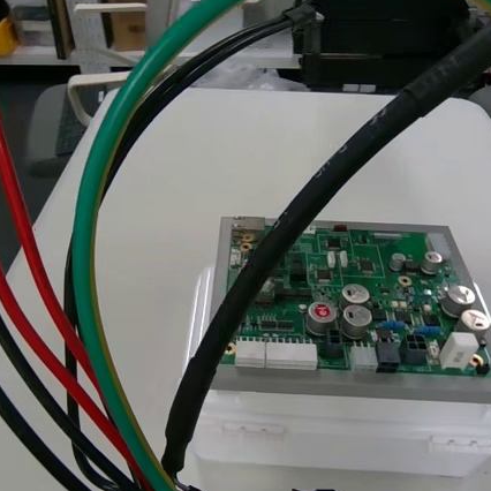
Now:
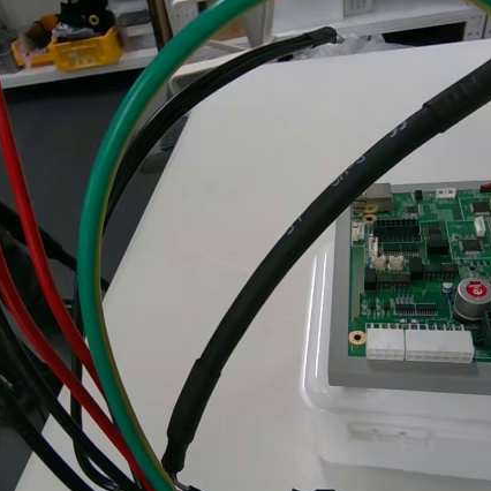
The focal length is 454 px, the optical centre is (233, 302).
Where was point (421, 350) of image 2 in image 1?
[277, 359]
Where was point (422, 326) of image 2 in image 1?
[280, 340]
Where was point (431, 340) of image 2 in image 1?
[286, 351]
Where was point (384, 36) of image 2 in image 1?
[278, 71]
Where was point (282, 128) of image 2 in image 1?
[178, 151]
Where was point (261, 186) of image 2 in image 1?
[154, 204]
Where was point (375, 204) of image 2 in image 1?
[251, 234]
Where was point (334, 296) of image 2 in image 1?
[212, 312]
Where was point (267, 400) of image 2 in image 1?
[152, 406]
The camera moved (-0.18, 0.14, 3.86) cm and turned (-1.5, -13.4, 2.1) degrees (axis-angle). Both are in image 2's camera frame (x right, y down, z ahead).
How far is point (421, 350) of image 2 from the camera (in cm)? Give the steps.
In image 1: (277, 359)
Lens distortion: small
Without the rotation = (277, 359) rotated by (1.5, 13.4, -2.1) degrees = (390, 346)
Disparity in x = 390 - 421 = -31 px
Pixels from centre = 390 - 233 = 157 px
Depth = (focal length × move right - pixels from centre × move ahead) / disparity = (454 × (-0.18) - 157 × 3.86) / (-31) = (-81.72 - 606.02) / (-31) = -687.74 / (-31) = 22.2 cm
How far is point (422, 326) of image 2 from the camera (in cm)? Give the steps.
In image 1: (280, 340)
Lens distortion: small
Without the rotation = (280, 340) rotated by (1.5, 13.4, -2.1) degrees = (393, 326)
Disparity in x = 393 - 422 = -29 px
Pixels from centre = 393 - 233 = 160 px
Depth = (focal length × move right - pixels from centre × move ahead) / disparity = (454 × (-0.18) - 160 × 3.86) / (-29) = (-81.72 - 617.6) / (-29) = -699.32 / (-29) = 24.1 cm
